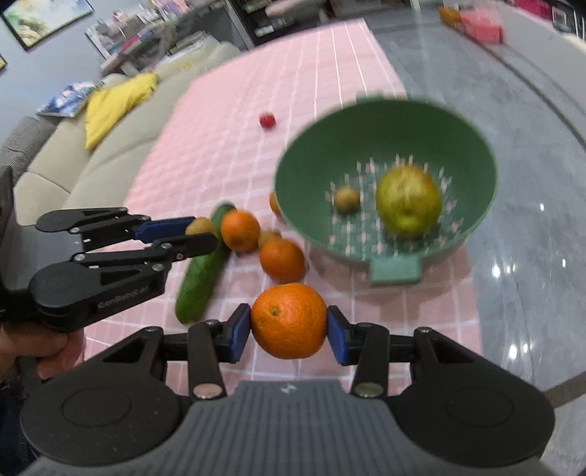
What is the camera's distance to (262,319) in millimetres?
133

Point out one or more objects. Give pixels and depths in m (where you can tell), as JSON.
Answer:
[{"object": "grey marble tabletop", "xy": [530, 238]}, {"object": "green colander", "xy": [293, 175], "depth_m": 0.272}, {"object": "yellow cushion", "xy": [117, 102], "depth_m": 1.042}, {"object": "yellow-green pear", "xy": [408, 203], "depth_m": 0.203}, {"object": "cucumber", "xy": [201, 278], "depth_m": 0.289}]

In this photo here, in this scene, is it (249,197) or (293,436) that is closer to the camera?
(293,436)

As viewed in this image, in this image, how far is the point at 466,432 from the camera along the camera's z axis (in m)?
0.036

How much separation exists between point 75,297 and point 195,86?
99.6 cm

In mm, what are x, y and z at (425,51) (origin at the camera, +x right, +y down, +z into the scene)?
(806, -1157, 1174)

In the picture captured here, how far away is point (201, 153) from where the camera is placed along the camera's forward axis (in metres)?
0.503

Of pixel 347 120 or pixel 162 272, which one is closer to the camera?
pixel 162 272

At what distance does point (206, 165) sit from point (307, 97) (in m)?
0.229

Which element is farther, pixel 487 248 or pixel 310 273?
pixel 487 248

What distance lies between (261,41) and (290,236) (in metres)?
2.740

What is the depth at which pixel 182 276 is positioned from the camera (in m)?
0.346

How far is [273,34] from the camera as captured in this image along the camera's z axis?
2064 millimetres

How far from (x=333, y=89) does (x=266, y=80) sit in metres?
0.231

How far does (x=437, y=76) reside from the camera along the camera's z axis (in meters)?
1.006

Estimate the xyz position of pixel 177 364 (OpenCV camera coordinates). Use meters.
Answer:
(-0.130, 0.137, 0.279)

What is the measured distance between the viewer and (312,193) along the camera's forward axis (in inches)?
11.58

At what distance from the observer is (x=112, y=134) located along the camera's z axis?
3.207 ft
